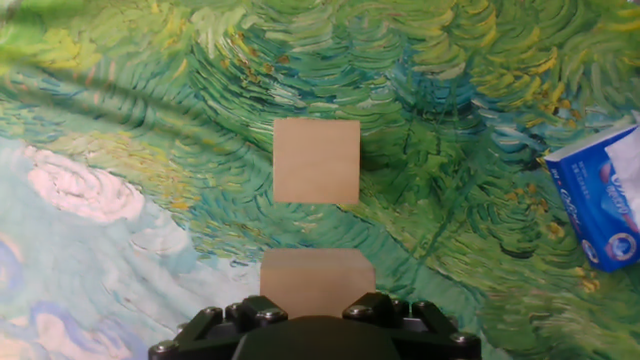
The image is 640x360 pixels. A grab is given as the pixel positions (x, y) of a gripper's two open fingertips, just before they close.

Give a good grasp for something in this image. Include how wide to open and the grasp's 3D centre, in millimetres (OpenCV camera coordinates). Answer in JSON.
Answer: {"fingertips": [[264, 160], [371, 160]], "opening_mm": 81, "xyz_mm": [-4, -12, 341]}

